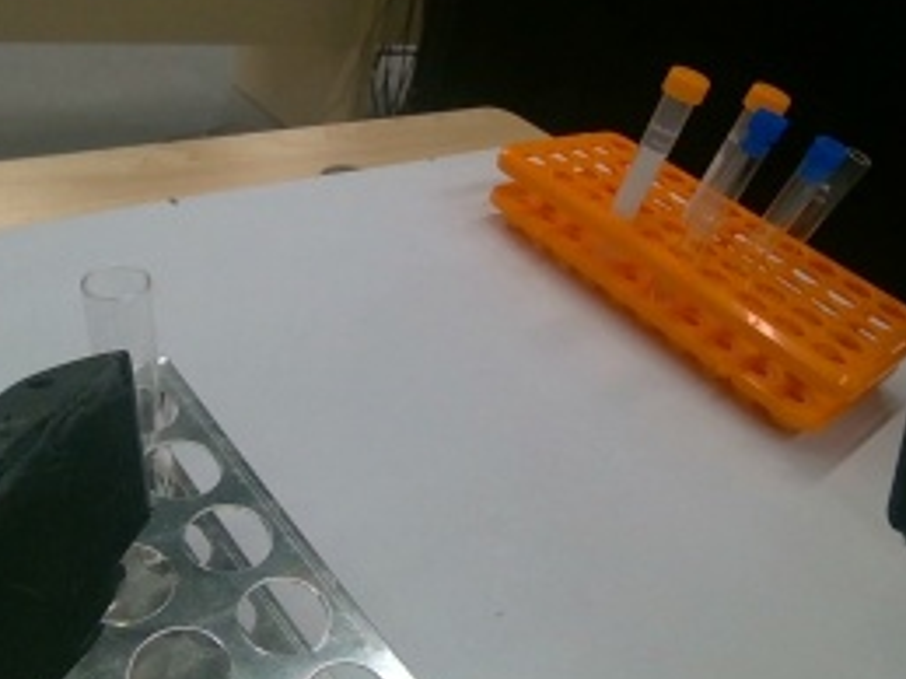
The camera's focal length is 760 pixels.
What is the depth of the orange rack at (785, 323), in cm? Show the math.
True size ≈ 24.0 cm
Edge pixels: (501, 153), (872, 384)
Size in pixels = √((872 - 501)² + (384 - 153)²) = 437 px
Distance from the camera = focal length × true size / size in pixels = 760 × 24.0 / 437 = 41.7 cm
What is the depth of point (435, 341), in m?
0.373
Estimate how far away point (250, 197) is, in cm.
43.8
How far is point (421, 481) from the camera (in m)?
0.299
